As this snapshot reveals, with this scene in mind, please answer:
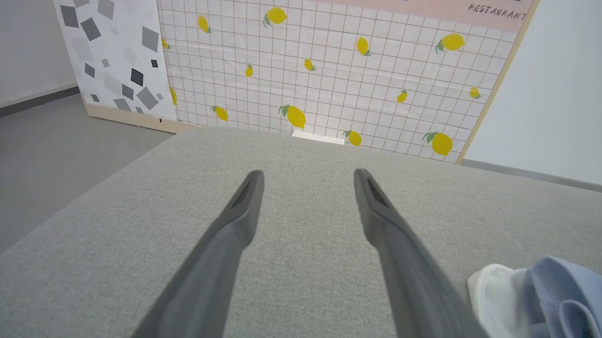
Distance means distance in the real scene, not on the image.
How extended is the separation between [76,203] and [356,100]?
839mm

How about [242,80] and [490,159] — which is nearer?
[242,80]

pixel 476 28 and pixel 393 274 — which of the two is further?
pixel 476 28

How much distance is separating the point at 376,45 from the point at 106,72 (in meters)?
1.187

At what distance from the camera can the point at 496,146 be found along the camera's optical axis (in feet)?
3.420

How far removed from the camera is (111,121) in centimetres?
119.7

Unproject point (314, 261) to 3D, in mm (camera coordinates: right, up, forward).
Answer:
(13, -88, 221)

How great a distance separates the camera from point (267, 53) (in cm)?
84.5

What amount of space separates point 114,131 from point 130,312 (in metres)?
1.278

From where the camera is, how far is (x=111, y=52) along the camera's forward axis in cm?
95.7

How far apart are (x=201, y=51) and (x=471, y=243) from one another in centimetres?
102.2

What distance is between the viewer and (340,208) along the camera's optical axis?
283 mm

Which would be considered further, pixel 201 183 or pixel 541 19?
pixel 541 19

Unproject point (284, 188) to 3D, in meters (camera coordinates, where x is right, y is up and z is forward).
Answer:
(-0.022, -0.025, 0.306)

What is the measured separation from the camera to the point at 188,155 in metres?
0.369

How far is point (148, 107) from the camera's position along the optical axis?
3.528ft

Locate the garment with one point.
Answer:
(542,297)

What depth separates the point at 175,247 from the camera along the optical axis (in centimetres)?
22.4
